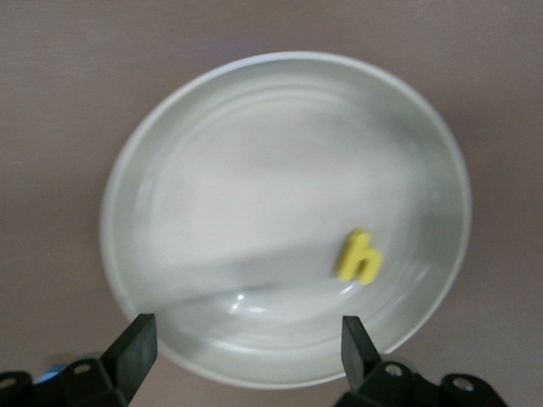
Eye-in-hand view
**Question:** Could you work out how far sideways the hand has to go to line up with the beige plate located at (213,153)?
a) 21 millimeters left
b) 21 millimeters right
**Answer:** a

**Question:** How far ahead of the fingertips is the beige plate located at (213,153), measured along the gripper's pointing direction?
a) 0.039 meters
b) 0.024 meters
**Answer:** b

